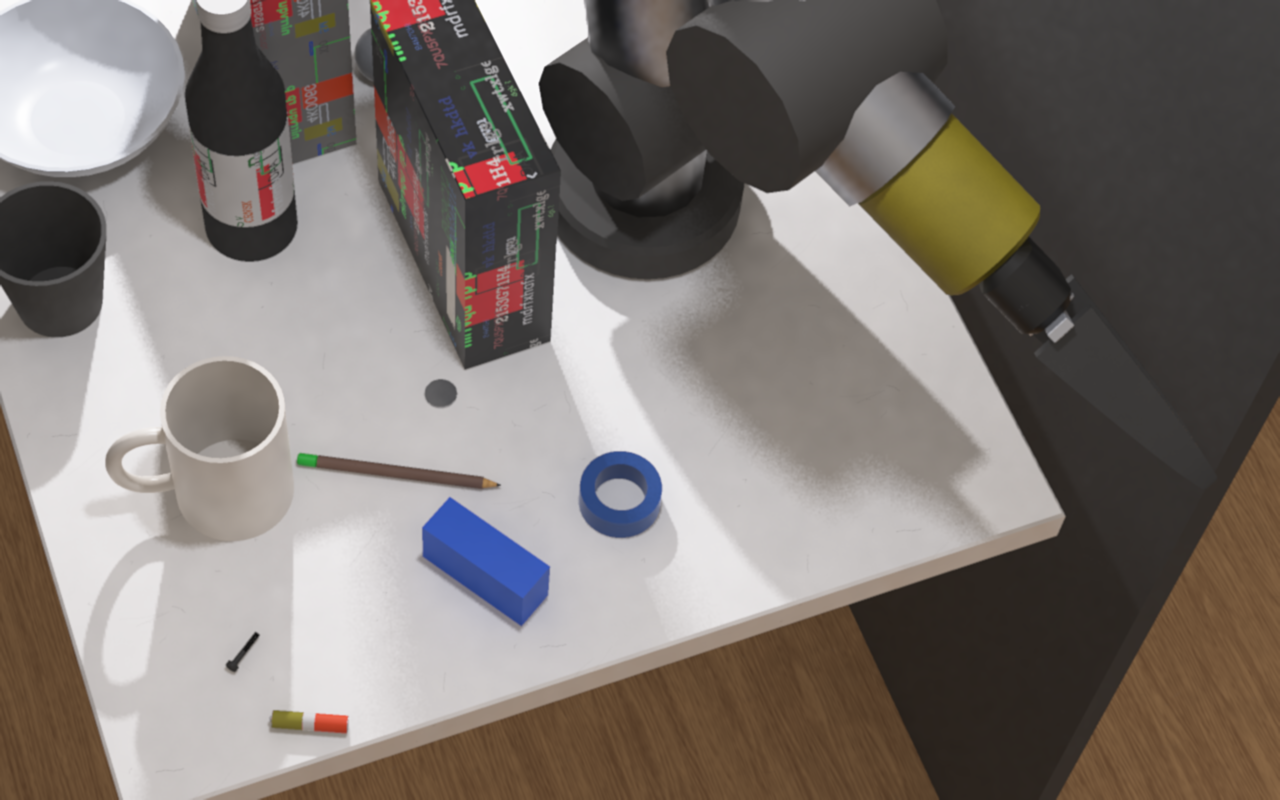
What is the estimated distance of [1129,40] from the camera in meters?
1.50

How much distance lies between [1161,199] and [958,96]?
0.929ft

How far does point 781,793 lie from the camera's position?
89.60 inches

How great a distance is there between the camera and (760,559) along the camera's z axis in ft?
5.00

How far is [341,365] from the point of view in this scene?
1575 millimetres

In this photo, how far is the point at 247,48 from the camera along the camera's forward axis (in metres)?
1.46

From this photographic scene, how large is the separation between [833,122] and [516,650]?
410mm

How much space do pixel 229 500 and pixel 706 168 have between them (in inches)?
15.27

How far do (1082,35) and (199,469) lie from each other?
604 mm

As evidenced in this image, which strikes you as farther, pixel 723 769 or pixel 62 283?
pixel 723 769

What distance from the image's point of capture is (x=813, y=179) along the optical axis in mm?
1671

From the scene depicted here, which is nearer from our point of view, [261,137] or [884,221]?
[884,221]

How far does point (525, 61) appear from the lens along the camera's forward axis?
5.597 feet

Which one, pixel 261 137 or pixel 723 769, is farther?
pixel 723 769

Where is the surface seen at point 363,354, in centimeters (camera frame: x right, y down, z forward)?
(-17.4, -2.9, 158.0)

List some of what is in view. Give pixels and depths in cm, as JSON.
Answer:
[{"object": "battery", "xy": [309, 721], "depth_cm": 144.1}, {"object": "bowl", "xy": [83, 84], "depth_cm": 166.8}]

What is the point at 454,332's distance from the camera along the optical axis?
1570 mm

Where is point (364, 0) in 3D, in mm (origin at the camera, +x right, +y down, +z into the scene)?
(-190, -275, 1724)
